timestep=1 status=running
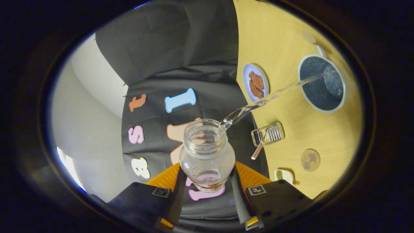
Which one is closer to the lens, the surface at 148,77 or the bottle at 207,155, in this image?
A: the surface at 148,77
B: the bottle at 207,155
B: the bottle at 207,155
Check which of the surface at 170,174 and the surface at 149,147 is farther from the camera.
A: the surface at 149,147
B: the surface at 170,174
A: the surface at 149,147
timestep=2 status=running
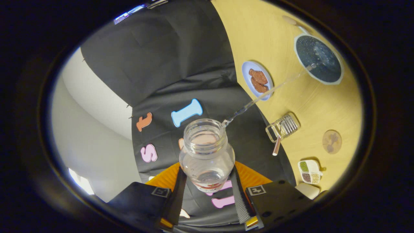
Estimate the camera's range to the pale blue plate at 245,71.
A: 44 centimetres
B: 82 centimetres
A: 44 centimetres
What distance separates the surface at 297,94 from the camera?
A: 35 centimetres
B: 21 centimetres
B: 21 centimetres
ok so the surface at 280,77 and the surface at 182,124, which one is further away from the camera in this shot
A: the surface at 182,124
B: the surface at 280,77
A: the surface at 182,124
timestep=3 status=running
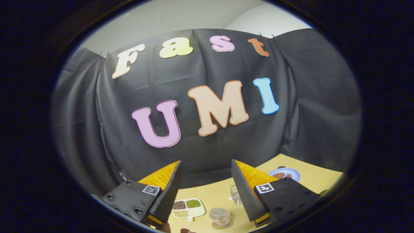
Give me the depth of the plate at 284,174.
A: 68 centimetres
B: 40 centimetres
B: 40 centimetres
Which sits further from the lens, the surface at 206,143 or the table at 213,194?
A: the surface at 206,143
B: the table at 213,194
A: the surface at 206,143
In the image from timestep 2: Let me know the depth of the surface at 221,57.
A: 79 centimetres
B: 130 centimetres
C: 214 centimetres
A: 79 centimetres
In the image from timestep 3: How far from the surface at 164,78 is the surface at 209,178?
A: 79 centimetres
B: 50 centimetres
A: 79 centimetres
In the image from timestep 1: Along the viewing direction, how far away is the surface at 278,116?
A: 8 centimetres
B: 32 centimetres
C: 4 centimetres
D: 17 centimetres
B: 32 centimetres
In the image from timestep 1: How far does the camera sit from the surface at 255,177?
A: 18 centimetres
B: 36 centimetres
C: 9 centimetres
C: 9 centimetres
